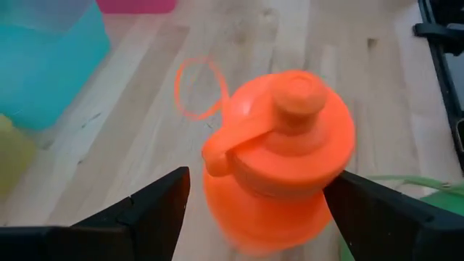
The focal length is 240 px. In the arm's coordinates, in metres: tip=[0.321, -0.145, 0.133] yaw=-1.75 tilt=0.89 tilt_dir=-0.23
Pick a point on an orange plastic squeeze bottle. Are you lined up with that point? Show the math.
Orange plastic squeeze bottle: pixel (278, 151)
Going straight down, the gripper lands at: (255, 174)
Error right in the picture: about 0.004 m
Error up in the picture: about -0.003 m
Picture right, in the arm's axes = (cos(yaw), sin(yaw)) = (cos(-1.75), sin(-1.75)) = (-0.178, -0.984)
Picture up, in the arm's axes = (-sin(yaw), cos(yaw)) = (0.984, -0.178)
Move = error right * picture right + error up * picture up = 0.004 * (-0.178, -0.984) + (-0.003) * (0.984, -0.178) = (-0.004, -0.003) m
Target = tip + move = (0.321, -0.145) + (-0.004, -0.003) = (0.317, -0.148) m
Length of the move = sqrt((-0.004)^2 + (-0.003)^2) = 0.005 m
Lined up (within 0.02 m)? 0.005 < 0.02, so yes
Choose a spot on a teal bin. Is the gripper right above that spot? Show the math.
Teal bin: pixel (48, 21)
Going straight down, the gripper lands at: (255, 174)
Error right in the picture: about -0.286 m
Error up in the picture: about 0.291 m
Picture right, in the arm's axes = (cos(yaw), sin(yaw)) = (cos(-1.75), sin(-1.75)) = (-0.178, -0.984)
Picture up, in the arm's axes = (-sin(yaw), cos(yaw)) = (0.984, -0.178)
Move = error right * picture right + error up * picture up = -0.286 * (-0.178, -0.984) + 0.291 * (0.984, -0.178) = (0.337, 0.230) m
Target = tip + move = (0.321, -0.145) + (0.337, 0.230) = (0.658, 0.085) m
Length of the move = sqrt(0.337^2 + 0.230^2) = 0.408 m
Lined up (within 0.02 m)? 0.408 >= 0.02, so no
